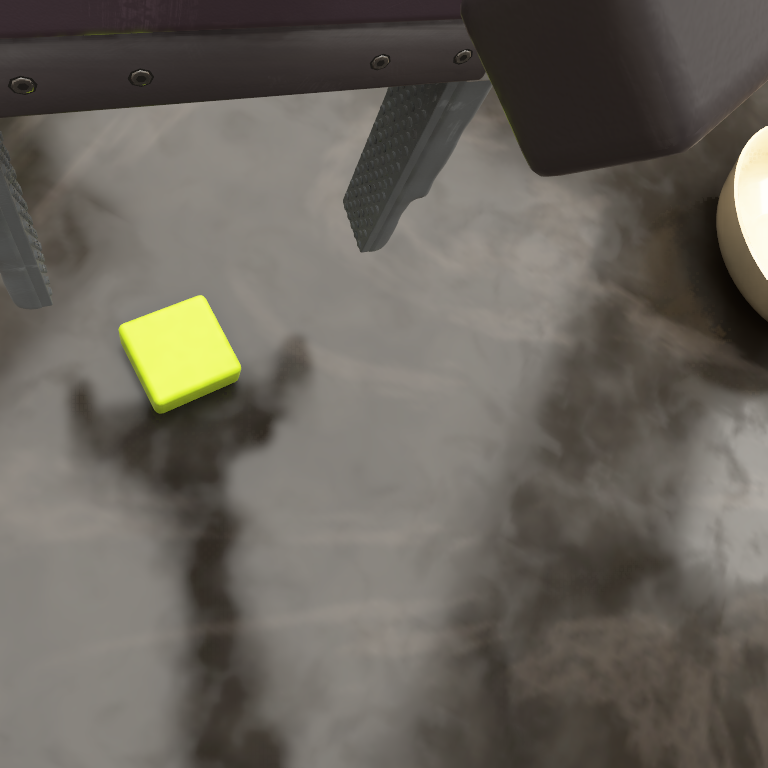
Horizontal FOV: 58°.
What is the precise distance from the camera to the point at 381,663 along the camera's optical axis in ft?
0.979

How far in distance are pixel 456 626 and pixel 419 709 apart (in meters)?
0.038

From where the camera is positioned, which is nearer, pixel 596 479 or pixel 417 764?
pixel 417 764

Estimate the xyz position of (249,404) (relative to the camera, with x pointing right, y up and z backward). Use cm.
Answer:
(-6.2, -0.9, -31.6)

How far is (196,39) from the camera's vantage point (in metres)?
0.128

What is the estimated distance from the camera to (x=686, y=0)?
2.53 inches

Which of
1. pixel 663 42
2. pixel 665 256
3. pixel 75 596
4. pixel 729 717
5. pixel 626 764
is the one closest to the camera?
pixel 663 42

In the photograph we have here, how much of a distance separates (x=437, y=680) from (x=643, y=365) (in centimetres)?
20.4

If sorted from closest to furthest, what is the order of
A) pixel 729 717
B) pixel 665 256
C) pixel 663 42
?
pixel 663 42 → pixel 729 717 → pixel 665 256

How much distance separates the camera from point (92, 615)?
273 mm

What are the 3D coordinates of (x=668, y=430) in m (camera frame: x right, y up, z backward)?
(0.155, -0.025, -0.378)

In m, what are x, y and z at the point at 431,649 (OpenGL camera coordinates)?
(0.021, -0.118, -0.306)

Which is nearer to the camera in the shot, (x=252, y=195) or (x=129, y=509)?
(x=129, y=509)

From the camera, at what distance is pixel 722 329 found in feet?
1.348

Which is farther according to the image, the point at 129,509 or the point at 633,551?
the point at 633,551

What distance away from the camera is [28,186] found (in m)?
0.318

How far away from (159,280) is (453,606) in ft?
0.664

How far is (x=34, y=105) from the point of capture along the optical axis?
131mm

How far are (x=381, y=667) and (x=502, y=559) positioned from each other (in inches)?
2.98

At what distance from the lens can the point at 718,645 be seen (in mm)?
347

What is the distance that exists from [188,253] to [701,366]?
11.38 inches

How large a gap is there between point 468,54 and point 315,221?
20.5 cm

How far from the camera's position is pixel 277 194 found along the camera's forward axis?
354mm
